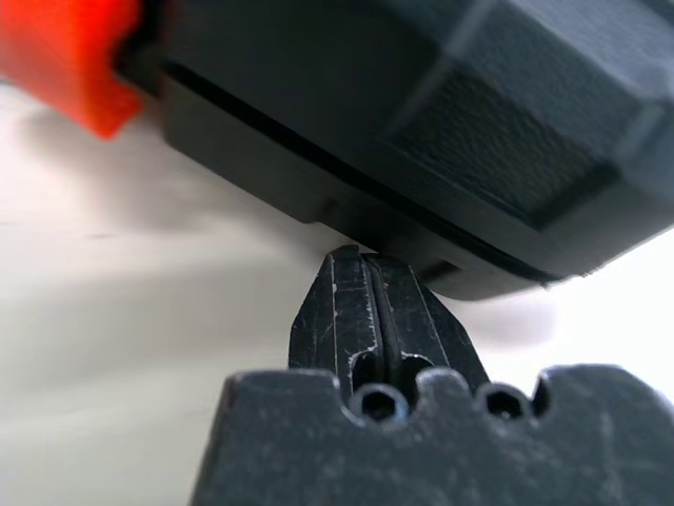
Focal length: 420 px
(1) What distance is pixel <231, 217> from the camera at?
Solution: Depth: 98mm.
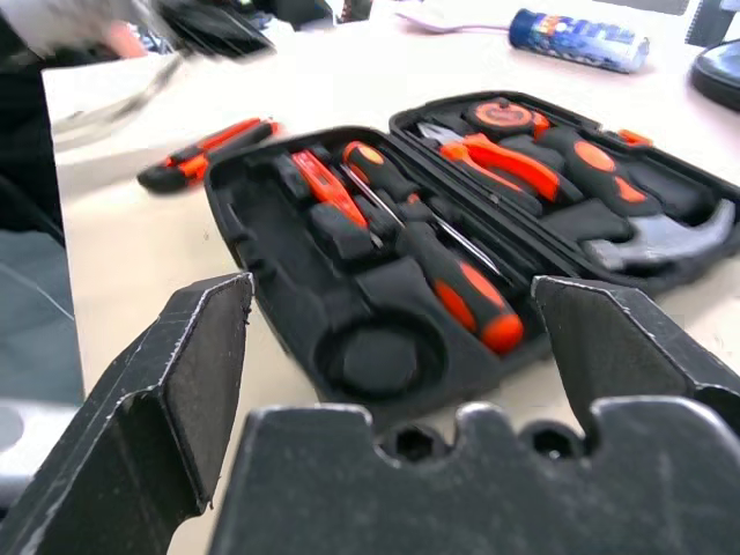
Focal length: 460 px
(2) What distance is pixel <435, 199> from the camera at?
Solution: Depth: 291mm.
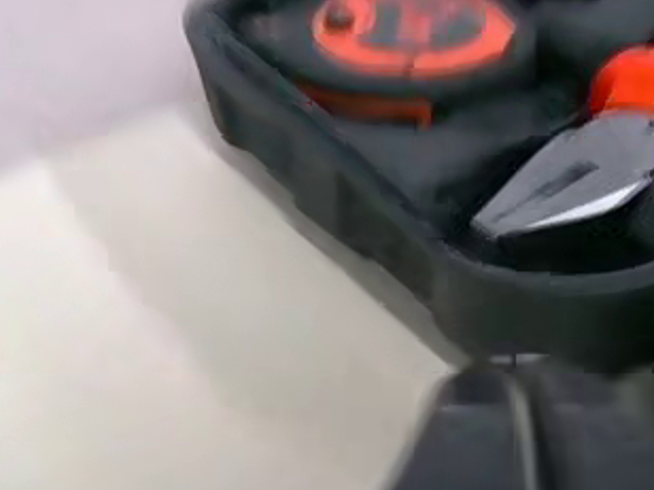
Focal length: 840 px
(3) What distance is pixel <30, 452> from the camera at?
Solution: Depth: 150mm.
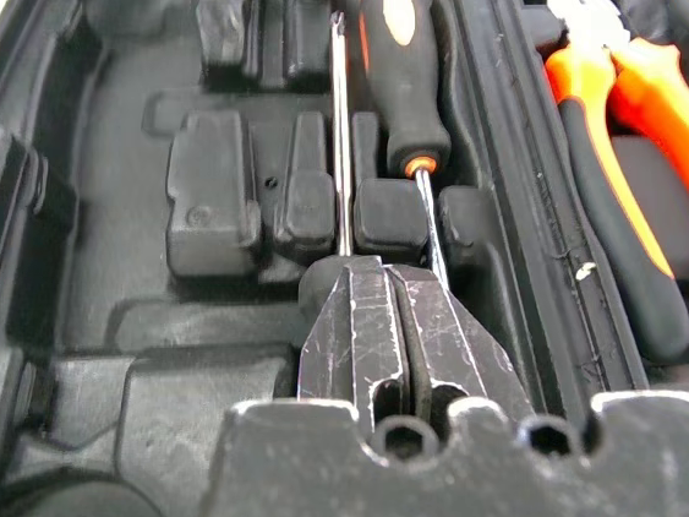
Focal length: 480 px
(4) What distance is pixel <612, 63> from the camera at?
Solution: Depth: 149mm.
